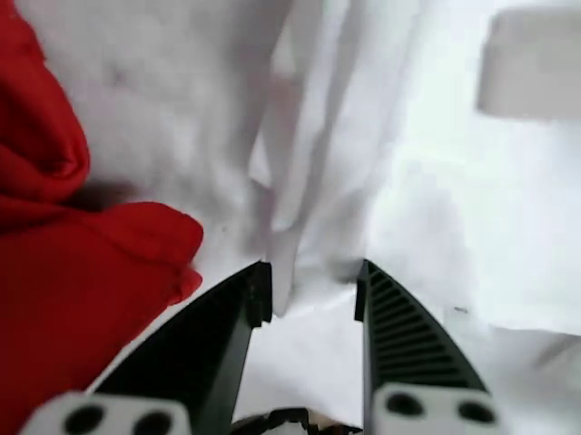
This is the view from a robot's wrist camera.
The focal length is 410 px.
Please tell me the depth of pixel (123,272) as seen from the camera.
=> 4 in
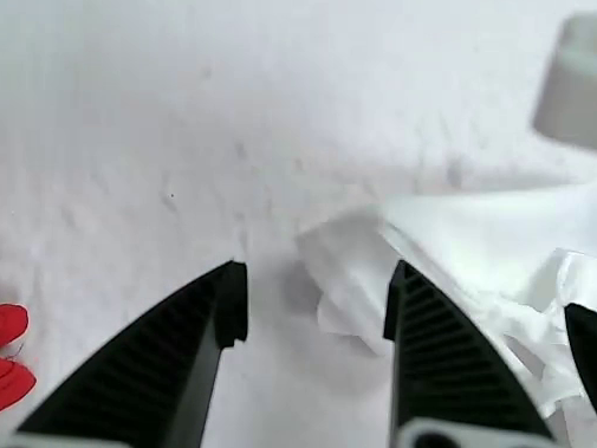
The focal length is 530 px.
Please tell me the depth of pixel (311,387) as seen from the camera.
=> 12 in
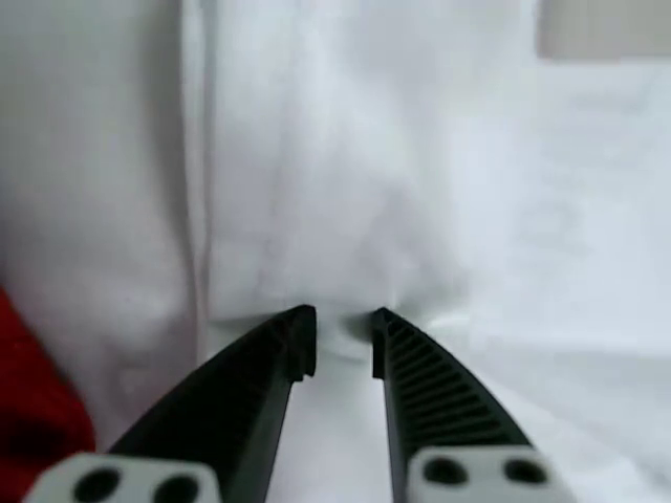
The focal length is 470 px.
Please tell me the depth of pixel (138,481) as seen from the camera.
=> 3 in
